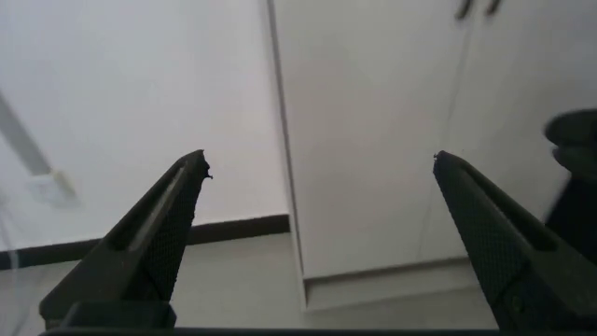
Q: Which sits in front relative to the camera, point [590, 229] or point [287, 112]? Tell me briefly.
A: The nearer to the camera, of point [590, 229] and point [287, 112], is point [287, 112].
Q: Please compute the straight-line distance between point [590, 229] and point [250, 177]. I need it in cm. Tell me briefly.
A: The Euclidean distance from point [590, 229] to point [250, 177] measures 67.0cm.
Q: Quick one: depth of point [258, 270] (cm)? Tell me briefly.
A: The camera is separated from point [258, 270] by 69.3cm.
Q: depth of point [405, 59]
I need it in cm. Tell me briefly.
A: Point [405, 59] appears at a camera distance of 34.2cm.
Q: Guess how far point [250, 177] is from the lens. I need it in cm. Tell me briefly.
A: Point [250, 177] is at a depth of 67.7cm.
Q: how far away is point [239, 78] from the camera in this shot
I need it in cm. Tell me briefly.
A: The range from the camera to point [239, 78] is 56.3cm.
